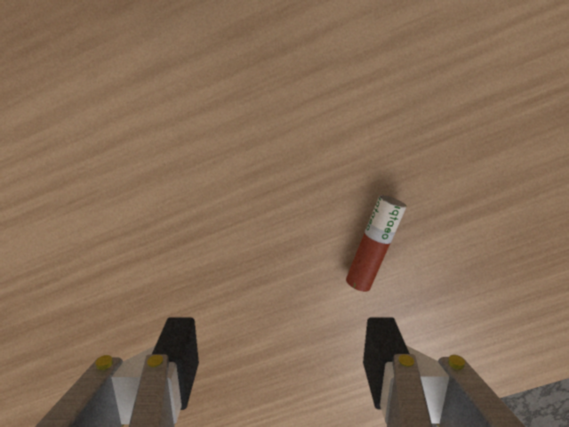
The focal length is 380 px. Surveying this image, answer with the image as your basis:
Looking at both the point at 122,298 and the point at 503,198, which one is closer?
the point at 503,198

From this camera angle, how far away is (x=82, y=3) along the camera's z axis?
212 millimetres

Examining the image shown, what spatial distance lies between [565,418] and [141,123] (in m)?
1.60

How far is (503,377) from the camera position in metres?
0.32

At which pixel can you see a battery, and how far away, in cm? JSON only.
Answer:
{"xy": [375, 243], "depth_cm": 24.8}

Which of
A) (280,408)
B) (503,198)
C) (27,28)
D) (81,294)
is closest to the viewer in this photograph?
(27,28)

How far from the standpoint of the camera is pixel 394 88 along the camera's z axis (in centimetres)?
22.9

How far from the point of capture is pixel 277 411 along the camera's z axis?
32.8cm

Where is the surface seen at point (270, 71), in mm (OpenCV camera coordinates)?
(-8, -83, 226)

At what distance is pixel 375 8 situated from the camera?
21.3cm

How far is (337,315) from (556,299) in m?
0.16

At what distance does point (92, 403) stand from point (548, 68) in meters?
0.28

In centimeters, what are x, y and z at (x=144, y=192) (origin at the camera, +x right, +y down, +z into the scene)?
(-9.3, -1.4, 25.4)

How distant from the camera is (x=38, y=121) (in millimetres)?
236

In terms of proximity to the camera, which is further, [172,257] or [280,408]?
[280,408]

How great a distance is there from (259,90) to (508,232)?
0.20m

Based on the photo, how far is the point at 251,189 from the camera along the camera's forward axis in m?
0.25

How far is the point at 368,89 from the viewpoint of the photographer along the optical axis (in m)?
0.23
